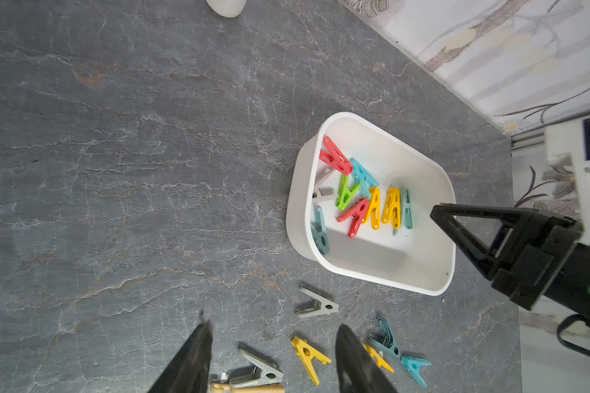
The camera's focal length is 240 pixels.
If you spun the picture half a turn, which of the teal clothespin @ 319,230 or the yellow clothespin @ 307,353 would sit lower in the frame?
The teal clothespin
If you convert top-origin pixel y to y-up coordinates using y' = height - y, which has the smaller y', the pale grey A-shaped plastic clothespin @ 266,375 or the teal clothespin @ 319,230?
The pale grey A-shaped plastic clothespin
